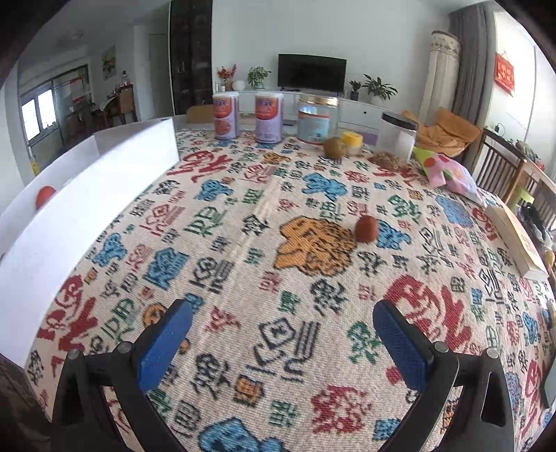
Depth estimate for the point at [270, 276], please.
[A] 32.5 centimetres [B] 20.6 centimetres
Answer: B
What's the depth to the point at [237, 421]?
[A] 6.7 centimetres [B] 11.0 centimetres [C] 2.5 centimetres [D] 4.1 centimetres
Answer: B
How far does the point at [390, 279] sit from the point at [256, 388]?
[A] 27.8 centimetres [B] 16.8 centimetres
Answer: B
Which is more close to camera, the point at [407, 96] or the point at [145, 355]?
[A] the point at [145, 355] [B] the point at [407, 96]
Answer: A
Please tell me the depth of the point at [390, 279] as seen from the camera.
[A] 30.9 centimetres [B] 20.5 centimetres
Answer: B
